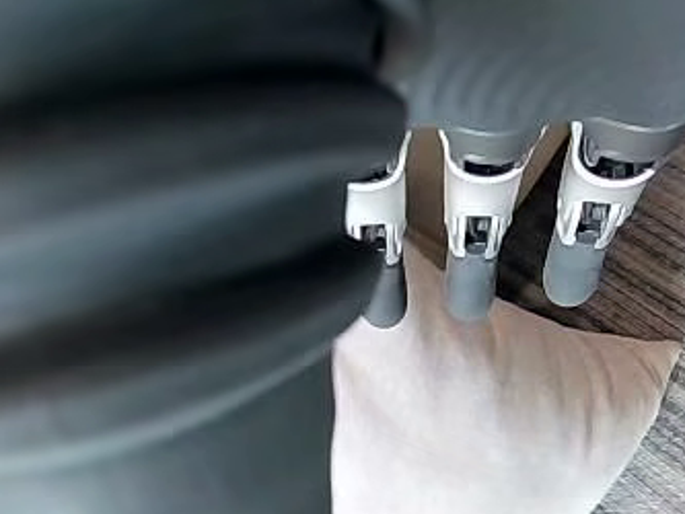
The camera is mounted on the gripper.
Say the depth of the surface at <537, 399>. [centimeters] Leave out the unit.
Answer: 39.2
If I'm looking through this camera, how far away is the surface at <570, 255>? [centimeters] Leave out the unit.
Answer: 17.2
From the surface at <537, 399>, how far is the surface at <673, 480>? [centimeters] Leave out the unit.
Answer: 20.4
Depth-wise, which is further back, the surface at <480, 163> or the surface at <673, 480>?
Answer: surface at <673, 480>
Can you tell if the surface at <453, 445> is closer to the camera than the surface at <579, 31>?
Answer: Nope.
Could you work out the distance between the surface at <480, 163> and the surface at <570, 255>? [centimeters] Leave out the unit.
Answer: 4.7
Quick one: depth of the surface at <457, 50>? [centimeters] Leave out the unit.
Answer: 8.1
